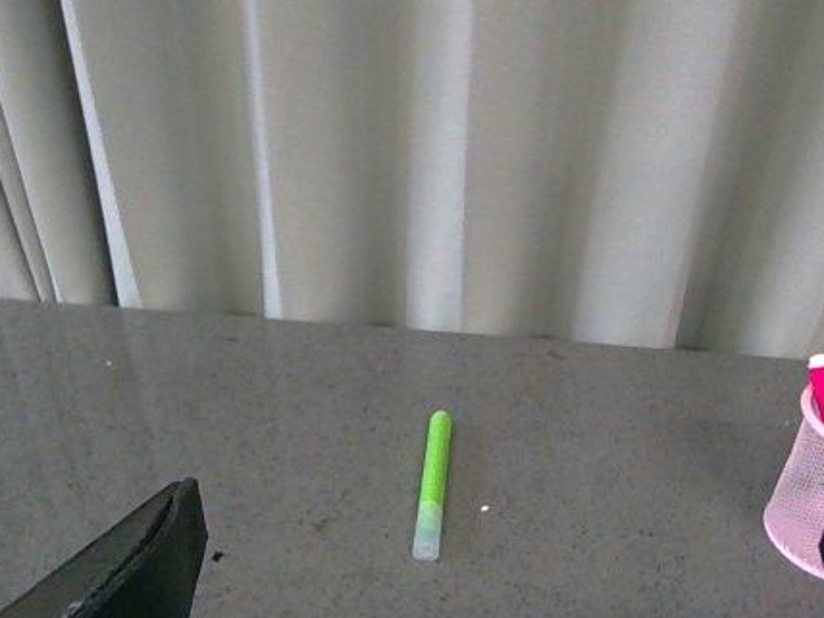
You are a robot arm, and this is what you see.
[request] Relative to the gripper's current aim, how far over and up or down is the green marker in cm? Return JSON. Use signs: + is left and down.
[reply] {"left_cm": 1.4, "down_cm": 26.0}
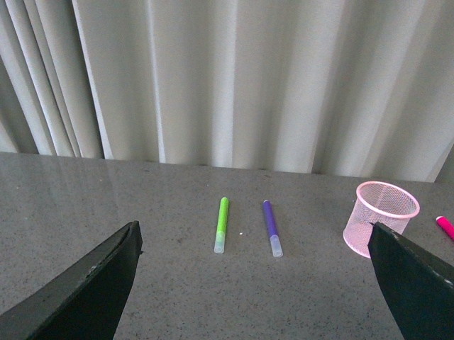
[request] Relative to the gripper's current aim, how far over and up or down is the green marker in cm? Return JSON. Count left and down as positive.
[reply] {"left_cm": 1.9, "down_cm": 25.6}
